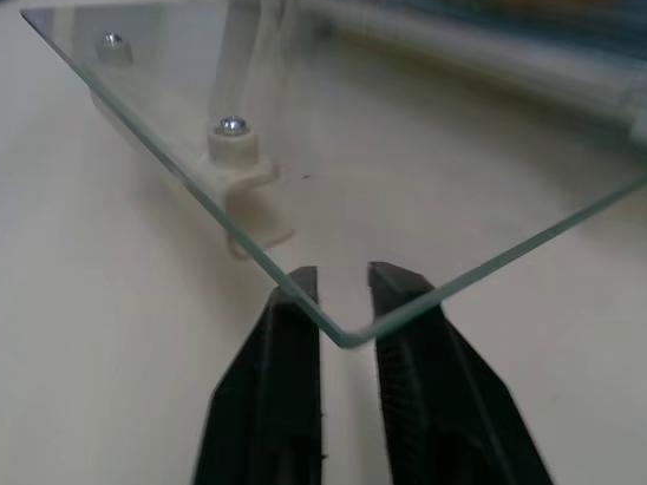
what depth is the spot at <275, 307> at
a: 0.243 m b: 0.137 m c: 0.078 m
Answer: c
How much distance separates the camera from the spot at <374, 308>?
a: 0.129 m b: 0.079 m
Answer: b
distance camera the spot at <387, 419>
a: 0.078 m b: 0.293 m c: 0.041 m d: 0.152 m
Answer: a
The spot at <276, 320> is how far from the camera?
a: 0.134 m b: 0.075 m
Answer: b
